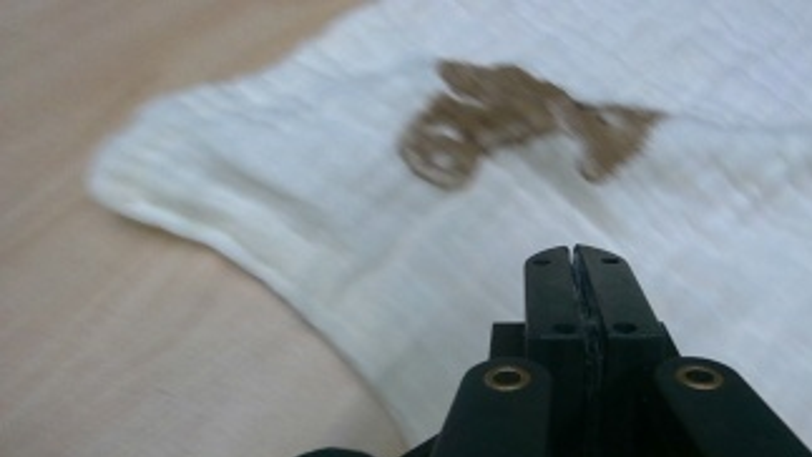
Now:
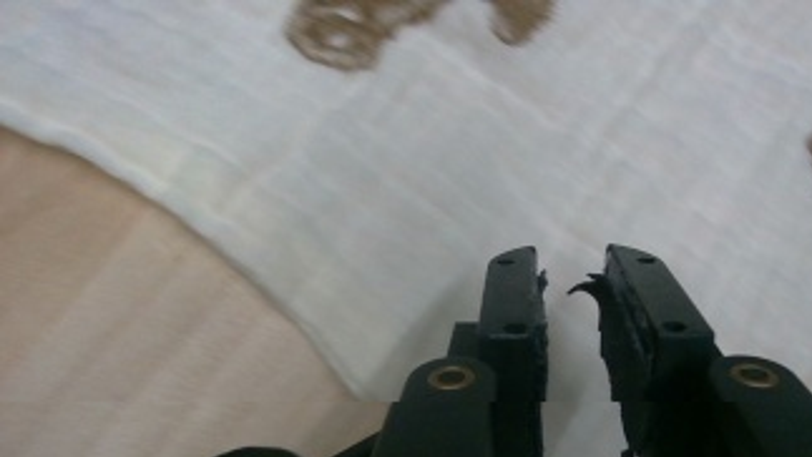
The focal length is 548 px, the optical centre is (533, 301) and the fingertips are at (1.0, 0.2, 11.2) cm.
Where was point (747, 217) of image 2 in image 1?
[799, 339]
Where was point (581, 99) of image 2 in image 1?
[651, 233]
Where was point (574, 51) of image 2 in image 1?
[649, 193]
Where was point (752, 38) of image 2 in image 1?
out of view
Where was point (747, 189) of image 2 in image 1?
[801, 316]
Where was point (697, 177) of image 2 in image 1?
[754, 304]
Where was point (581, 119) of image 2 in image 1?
[649, 250]
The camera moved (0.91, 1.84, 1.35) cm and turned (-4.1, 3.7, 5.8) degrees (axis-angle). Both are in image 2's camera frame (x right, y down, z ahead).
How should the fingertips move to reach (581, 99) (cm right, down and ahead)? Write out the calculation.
Same point in image 1: (651, 233)
Lens distortion: small
With the camera's turn undone = (651, 233) rotated by (4.1, -3.7, -5.8) degrees = (606, 184)
Shift in y = 184 − 99 = 85 px
Pixels from centre = 184 − 301 = -117 px
Depth = (focal length × move down − pixels from centre × move ahead) / shift = (548 × 1.84 − (-117) × 1.35) / 85 = (1008.32 − (-157.95)) / 85 = 1166.27 / 85 = 13.7 cm
Right of the camera = (x − centre x) × depth / focal length = (581 − 533) × 13.7 / 548 = 1.2 cm
Down from the camera = (y − centre y) × depth / focal length = (99 − 301) × 13.7 / 548 = -5.0 cm
From the fingertips = (right, down, depth) − fingertips = (1.2, -5.0, 13.7) − (1.0, 0.2, 11.2) = (0.2, -5.2, 2.5) cm
Would closing now pinch that exact spot? no
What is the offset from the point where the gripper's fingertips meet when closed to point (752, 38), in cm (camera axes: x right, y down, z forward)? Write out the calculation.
Same point in image 1: out of view, so can't triangulate
Depth by eye ≈ 16.2 cm
Right of the camera ≈ 6.6 cm
Down from the camera ≈ -7.9 cm
From the fingertips = (right, down, depth) − fingertips = (6.6, -7.9, 16.2) − (1.0, 0.2, 11.2) = (5.6, -8.1, 5.0) cm
Would closing now pinch that exact spot? no
